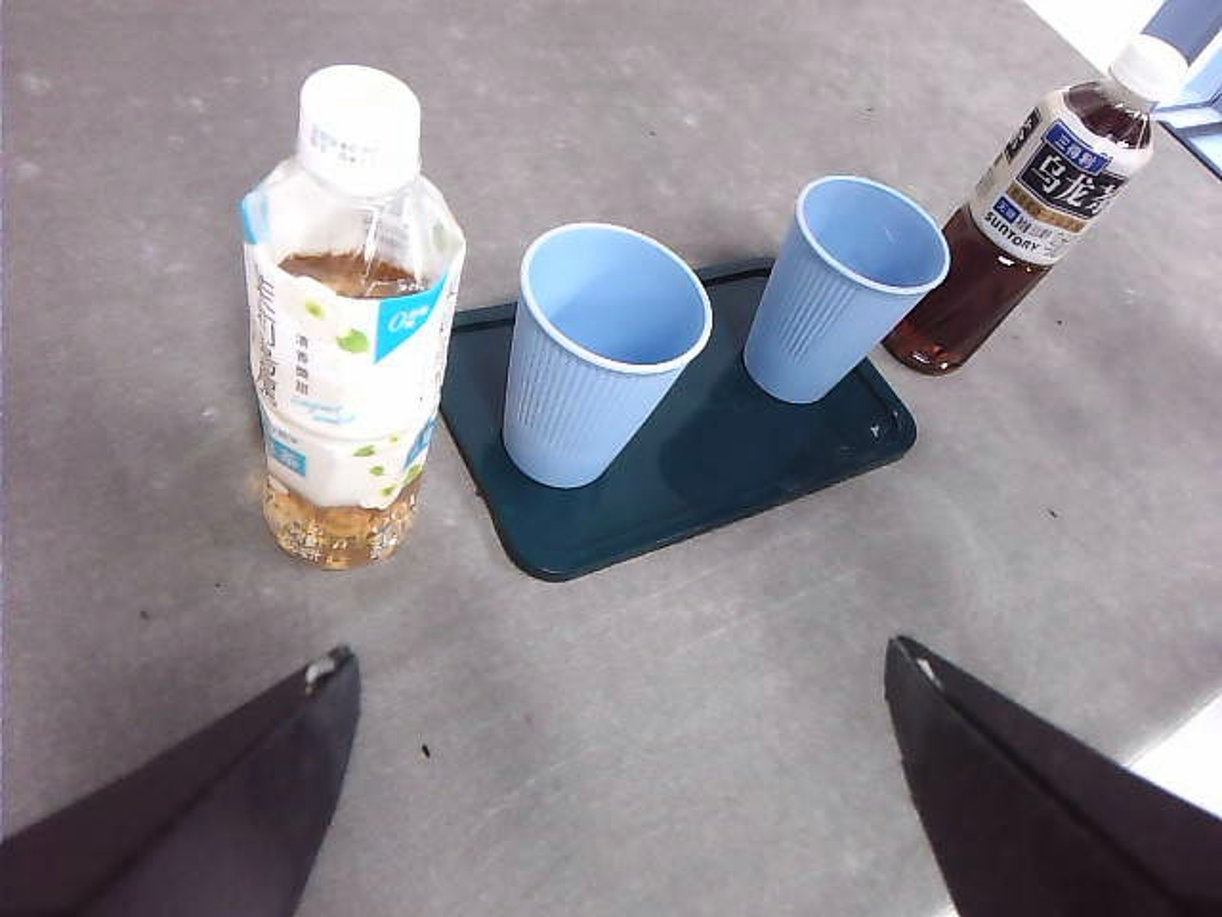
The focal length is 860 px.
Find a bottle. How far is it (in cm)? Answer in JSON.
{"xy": [1075, 151], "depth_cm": 42.7}
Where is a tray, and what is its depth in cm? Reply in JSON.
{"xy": [722, 453], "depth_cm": 47.1}
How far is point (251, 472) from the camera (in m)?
0.388
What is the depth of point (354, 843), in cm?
31.9
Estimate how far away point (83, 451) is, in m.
0.370
